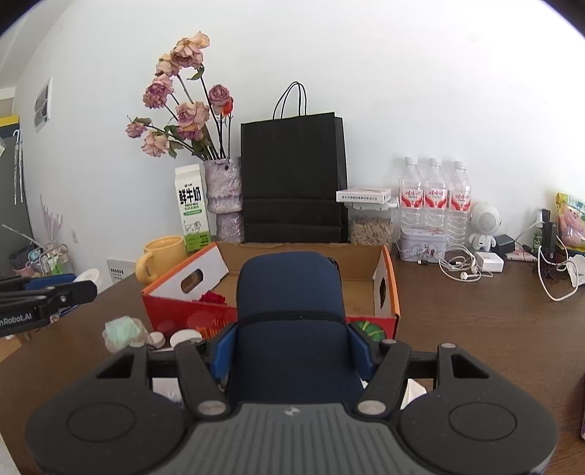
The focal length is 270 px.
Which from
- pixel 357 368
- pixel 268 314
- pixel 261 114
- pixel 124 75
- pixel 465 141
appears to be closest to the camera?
pixel 357 368

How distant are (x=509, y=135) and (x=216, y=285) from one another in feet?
2.606

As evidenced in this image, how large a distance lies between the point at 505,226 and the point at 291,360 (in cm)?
73.7

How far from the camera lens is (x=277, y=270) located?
0.161m

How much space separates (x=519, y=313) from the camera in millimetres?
331

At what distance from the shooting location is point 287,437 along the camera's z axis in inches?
1.84

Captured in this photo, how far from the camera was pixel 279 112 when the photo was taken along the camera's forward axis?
665mm

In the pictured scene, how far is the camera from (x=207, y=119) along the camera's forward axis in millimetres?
577

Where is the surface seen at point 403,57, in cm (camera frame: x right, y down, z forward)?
(28.0, -52.6, 49.9)

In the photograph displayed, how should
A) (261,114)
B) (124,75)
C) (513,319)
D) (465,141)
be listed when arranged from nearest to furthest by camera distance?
(513,319)
(465,141)
(261,114)
(124,75)

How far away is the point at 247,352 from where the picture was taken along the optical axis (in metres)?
0.122

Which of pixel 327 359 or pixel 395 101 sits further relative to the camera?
pixel 395 101

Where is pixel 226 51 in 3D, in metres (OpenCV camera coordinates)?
(-0.207, -0.659, 0.635)

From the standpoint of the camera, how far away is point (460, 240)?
58.6cm

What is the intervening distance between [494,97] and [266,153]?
625 millimetres

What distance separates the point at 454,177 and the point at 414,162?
108mm

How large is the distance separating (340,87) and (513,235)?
2.005 feet

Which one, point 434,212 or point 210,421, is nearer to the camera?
point 210,421

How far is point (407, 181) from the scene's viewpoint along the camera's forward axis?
0.606 metres

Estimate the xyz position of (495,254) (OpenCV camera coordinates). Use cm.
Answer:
(46.0, -2.1, 49.4)

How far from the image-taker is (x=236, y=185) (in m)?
0.686

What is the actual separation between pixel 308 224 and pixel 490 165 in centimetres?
50.9

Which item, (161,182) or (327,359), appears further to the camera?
(161,182)
